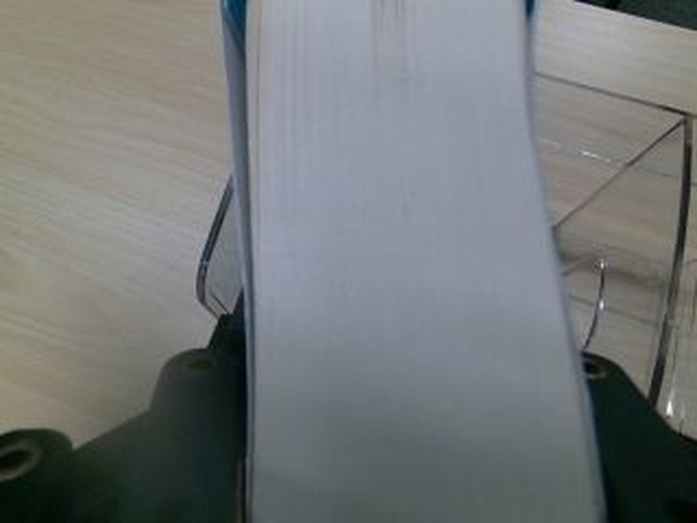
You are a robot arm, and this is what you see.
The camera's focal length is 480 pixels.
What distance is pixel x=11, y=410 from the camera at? 10.6 inches
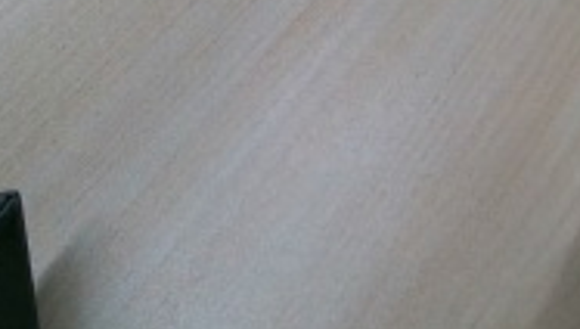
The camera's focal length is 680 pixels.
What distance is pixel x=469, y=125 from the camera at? 4.6 inches
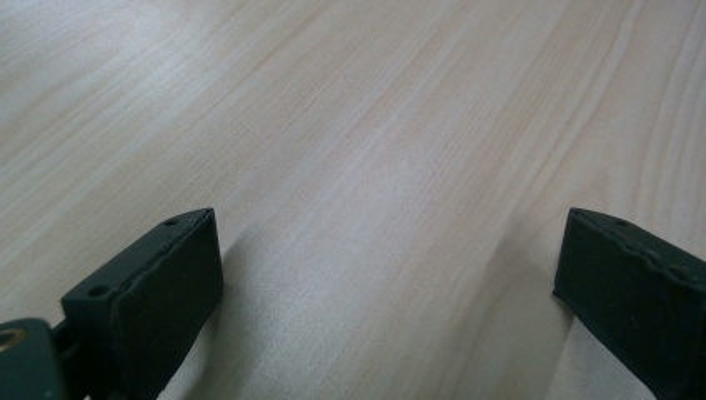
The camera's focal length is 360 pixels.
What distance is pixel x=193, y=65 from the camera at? 5.5 inches
